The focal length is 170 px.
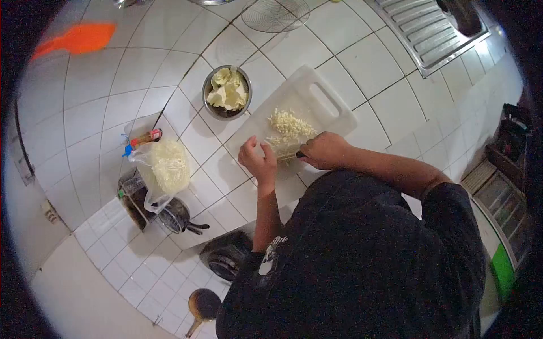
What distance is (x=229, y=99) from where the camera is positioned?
0.464 m

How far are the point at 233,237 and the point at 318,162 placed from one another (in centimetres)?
67.8

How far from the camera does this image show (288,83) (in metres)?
0.447

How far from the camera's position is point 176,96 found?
1.848 ft

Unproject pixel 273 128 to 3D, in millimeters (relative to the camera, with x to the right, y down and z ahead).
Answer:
(6, -136, 513)

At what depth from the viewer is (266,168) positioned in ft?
1.598

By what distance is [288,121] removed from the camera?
18.96 inches

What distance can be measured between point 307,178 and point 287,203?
0.354ft

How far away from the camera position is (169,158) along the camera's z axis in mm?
586

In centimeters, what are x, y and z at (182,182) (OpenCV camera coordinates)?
(-36.9, 3.5, 65.2)

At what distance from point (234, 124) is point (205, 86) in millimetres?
161

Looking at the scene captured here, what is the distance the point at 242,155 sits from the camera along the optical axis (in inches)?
20.24

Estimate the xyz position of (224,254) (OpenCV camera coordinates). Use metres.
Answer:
(-0.265, 0.456, 0.883)

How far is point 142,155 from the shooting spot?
20.85 inches

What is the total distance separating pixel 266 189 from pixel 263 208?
5.6cm

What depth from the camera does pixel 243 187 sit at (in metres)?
0.649
